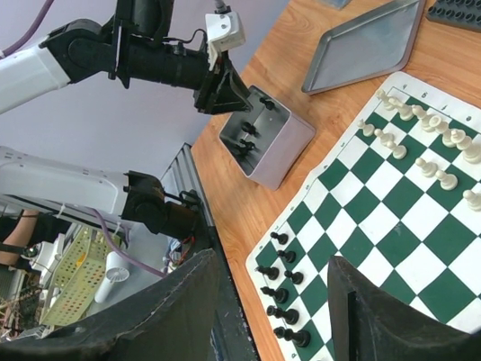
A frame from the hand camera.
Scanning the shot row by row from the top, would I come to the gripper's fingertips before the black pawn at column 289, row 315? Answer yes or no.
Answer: Yes.
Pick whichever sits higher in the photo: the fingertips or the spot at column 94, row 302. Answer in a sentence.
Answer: The fingertips are higher in the photo.
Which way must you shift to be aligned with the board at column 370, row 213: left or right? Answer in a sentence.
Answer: To grasp the board at column 370, row 213, the jaws have to slide right.
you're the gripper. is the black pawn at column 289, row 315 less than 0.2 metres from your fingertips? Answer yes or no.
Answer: No
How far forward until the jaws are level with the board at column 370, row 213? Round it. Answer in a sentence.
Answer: The along-axis distance from the fingertips to the board at column 370, row 213 works out to 8 inches.
